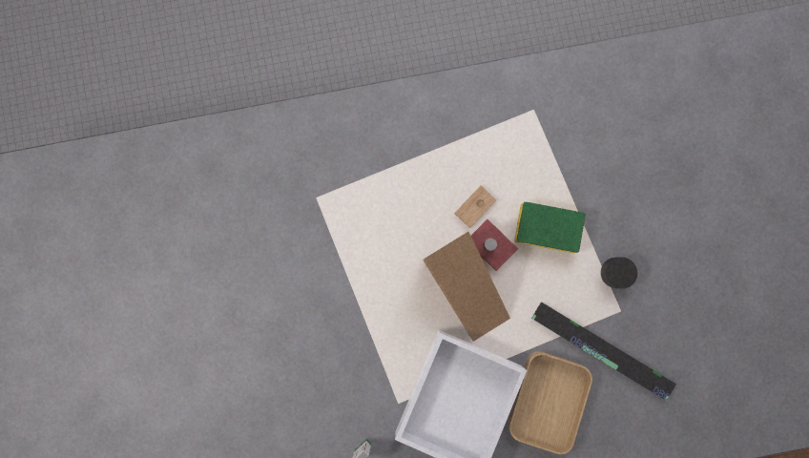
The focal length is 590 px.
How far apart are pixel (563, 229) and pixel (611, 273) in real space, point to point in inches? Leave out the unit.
4.1
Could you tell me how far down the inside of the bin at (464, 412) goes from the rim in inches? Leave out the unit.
1.7
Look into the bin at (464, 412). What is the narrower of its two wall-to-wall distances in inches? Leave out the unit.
5.1
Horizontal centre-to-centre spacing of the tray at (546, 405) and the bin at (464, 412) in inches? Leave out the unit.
5.7
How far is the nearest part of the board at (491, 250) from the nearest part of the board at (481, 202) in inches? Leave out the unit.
0.4
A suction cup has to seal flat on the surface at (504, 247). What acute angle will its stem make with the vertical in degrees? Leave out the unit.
0
